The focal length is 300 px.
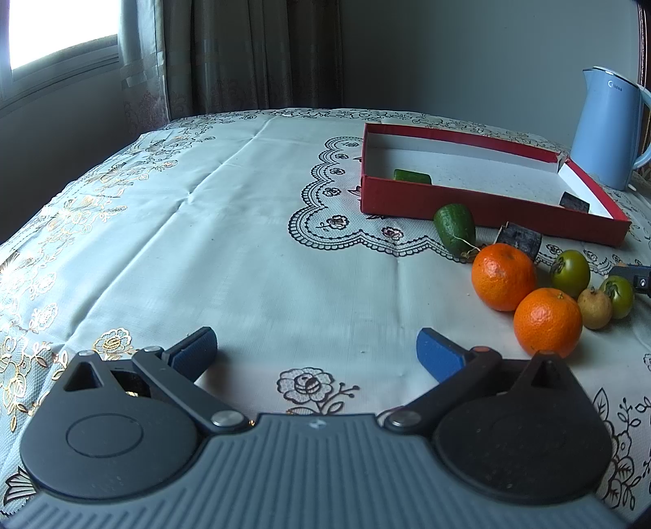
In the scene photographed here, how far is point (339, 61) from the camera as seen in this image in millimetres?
1128

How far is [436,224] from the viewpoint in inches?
8.59

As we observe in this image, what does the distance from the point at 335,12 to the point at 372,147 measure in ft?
3.599

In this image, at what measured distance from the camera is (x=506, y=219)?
0.745 feet

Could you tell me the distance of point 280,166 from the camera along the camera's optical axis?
13.55 inches

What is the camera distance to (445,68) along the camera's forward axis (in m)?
0.949

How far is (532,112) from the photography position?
851 millimetres

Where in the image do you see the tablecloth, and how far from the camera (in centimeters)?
(252, 244), 22.6 centimeters

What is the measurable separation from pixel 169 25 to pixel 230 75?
0.806ft

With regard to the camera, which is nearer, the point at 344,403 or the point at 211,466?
the point at 211,466

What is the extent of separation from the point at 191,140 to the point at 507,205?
474 millimetres

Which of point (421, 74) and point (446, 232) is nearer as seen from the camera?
point (446, 232)

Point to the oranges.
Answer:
(505, 277)

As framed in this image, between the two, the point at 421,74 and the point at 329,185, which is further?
the point at 421,74

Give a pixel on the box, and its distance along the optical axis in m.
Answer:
(480, 204), 0.223 m

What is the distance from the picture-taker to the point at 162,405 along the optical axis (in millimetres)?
61

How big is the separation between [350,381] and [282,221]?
0.151 meters

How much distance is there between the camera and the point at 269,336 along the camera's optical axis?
16.0 cm

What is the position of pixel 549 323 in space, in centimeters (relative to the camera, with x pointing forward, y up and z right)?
(12.1, -3.3, 11.9)

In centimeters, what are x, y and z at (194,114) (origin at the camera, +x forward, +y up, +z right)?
(70.7, 39.0, -33.1)
